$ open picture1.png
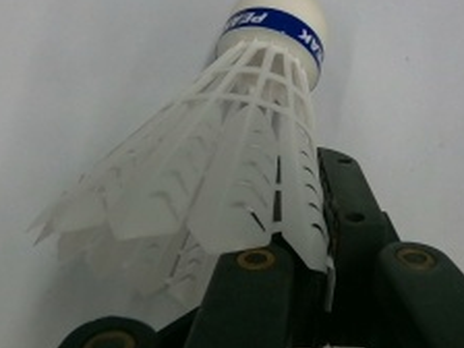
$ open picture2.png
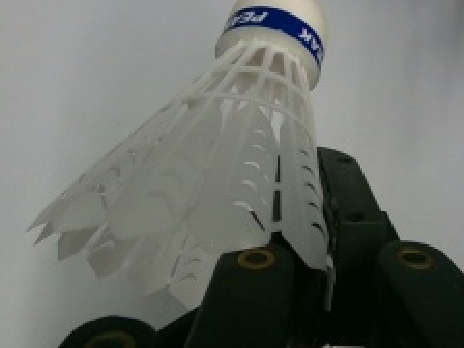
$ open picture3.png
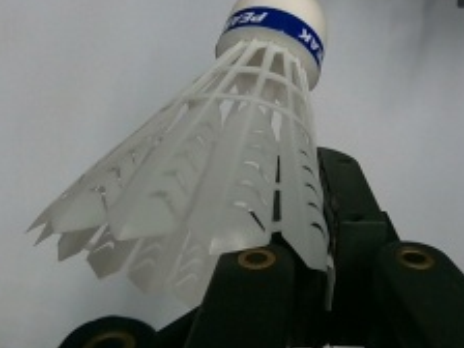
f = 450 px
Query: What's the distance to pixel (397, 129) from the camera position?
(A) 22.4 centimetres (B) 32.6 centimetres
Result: (B) 32.6 centimetres
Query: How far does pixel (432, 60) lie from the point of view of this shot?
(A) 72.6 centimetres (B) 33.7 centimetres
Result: (B) 33.7 centimetres
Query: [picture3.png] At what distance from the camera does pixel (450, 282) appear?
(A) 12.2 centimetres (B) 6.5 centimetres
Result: (B) 6.5 centimetres
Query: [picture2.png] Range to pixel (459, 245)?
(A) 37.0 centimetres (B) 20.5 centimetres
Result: (B) 20.5 centimetres
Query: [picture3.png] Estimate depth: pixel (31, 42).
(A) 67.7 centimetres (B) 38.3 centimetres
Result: (B) 38.3 centimetres
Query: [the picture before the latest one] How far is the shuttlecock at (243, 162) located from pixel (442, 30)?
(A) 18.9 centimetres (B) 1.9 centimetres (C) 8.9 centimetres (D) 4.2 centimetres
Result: (A) 18.9 centimetres
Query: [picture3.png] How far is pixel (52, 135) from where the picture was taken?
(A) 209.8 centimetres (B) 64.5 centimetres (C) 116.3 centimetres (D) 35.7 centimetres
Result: (D) 35.7 centimetres
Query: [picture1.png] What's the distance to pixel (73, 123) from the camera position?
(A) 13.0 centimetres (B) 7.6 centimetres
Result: (A) 13.0 centimetres
